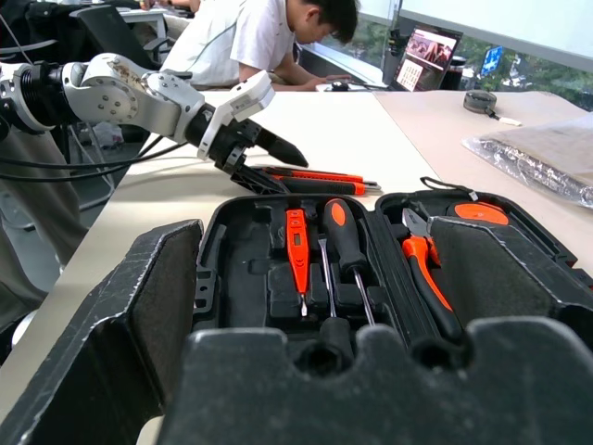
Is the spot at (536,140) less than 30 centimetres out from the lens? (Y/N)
N

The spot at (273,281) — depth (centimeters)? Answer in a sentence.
It's about 27.4 centimetres away.

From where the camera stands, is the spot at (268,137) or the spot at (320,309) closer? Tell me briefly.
The spot at (320,309), I think.

